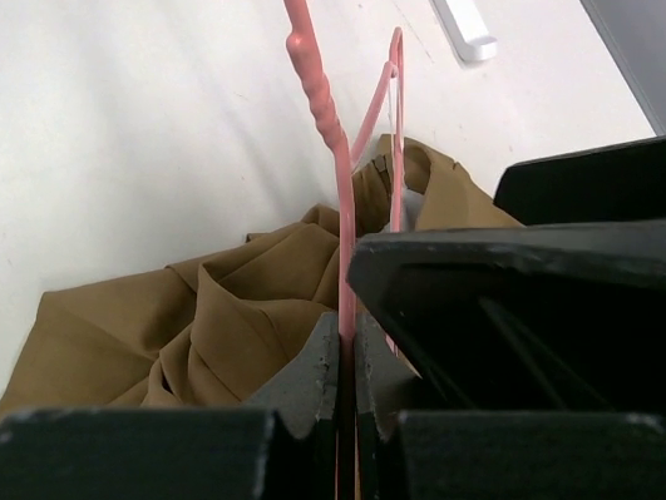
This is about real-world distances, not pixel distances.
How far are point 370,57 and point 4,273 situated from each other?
1.166 ft

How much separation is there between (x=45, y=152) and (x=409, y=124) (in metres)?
0.304

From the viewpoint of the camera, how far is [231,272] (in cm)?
36.9

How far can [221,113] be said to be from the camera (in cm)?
42.3

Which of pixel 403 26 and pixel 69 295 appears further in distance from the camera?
pixel 403 26

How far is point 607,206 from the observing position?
4.67 inches

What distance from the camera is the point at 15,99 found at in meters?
0.388

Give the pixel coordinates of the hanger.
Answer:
(346, 213)

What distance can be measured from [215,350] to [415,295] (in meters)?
0.246

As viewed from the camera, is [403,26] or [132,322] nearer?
[132,322]

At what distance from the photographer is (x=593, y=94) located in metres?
0.527

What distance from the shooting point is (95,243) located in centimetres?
37.2

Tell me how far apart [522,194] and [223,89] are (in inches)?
13.69

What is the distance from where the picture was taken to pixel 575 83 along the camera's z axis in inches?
20.59

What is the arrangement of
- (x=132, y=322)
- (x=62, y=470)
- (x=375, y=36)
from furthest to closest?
(x=375, y=36) → (x=132, y=322) → (x=62, y=470)

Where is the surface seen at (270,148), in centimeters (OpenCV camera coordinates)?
(-5.4, -8.7, 42.4)

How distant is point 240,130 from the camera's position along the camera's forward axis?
422mm

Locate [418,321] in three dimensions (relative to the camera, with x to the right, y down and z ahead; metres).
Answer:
(0.015, 0.012, 0.084)
